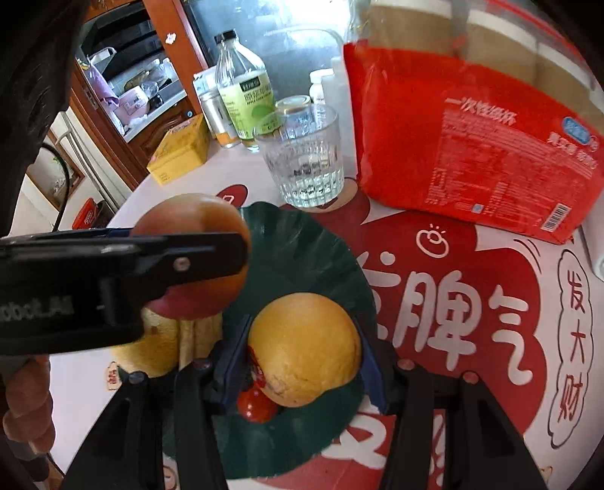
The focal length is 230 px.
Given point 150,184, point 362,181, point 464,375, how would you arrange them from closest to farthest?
point 464,375
point 362,181
point 150,184

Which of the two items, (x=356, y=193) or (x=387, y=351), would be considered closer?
(x=387, y=351)

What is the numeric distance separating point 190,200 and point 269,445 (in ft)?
0.529

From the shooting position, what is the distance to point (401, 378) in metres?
0.071

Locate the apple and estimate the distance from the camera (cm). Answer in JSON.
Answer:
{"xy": [211, 294], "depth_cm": 10.5}

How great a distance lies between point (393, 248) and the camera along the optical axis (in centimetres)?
19.3

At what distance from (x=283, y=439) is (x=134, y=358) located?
0.122 m

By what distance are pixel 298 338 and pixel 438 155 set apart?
0.520 ft

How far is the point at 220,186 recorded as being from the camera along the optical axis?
0.299m

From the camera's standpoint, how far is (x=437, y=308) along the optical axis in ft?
0.516

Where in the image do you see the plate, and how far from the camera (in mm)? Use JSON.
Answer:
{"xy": [302, 244], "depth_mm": 191}

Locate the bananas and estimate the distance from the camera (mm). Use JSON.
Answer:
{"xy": [196, 339], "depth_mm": 142}

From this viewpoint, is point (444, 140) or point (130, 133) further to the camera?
point (130, 133)

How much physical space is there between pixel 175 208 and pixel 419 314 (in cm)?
17.7

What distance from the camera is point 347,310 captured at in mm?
154

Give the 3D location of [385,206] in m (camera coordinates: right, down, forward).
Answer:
(0.084, -0.054, 0.219)

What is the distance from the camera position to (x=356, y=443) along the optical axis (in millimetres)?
120

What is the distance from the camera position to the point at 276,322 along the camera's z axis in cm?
9.5

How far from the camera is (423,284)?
6.72 inches

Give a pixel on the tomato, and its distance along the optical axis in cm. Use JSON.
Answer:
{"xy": [257, 406], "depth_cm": 12.5}

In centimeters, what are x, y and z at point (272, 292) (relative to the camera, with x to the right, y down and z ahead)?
(-2.5, 2.7, 18.7)
